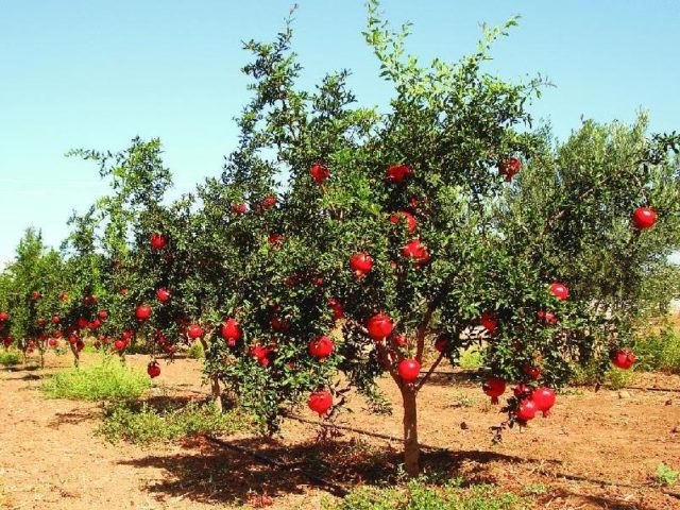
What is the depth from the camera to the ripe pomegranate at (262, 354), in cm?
682.4
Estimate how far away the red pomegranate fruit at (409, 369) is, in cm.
627.7
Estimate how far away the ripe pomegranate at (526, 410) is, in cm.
589.8
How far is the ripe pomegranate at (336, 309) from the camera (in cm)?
665.2
